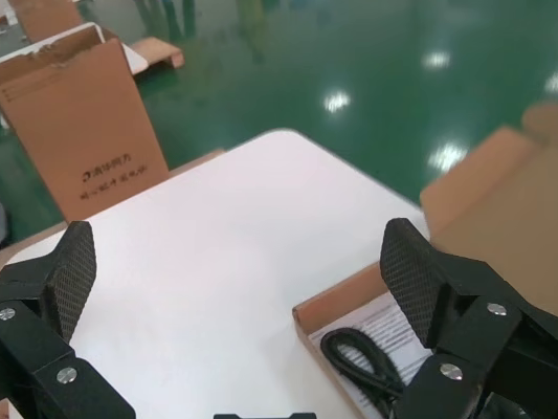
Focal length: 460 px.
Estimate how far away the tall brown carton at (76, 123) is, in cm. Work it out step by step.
Actual span: about 42.1 cm
Edge pixels: (24, 149), (138, 93)
Apparent span = sqrt((138 - 24)^2 + (149 - 93)^2) = 127 px
Distance = focal length * actual span / apparent span = 460 * 42.1 / 127 = 152.5 cm
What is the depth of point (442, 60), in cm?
236.9
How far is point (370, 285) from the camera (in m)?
0.517
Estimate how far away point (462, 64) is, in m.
2.292
